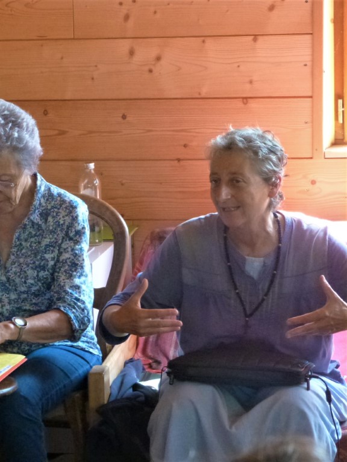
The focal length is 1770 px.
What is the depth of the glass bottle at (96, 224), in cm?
493.0
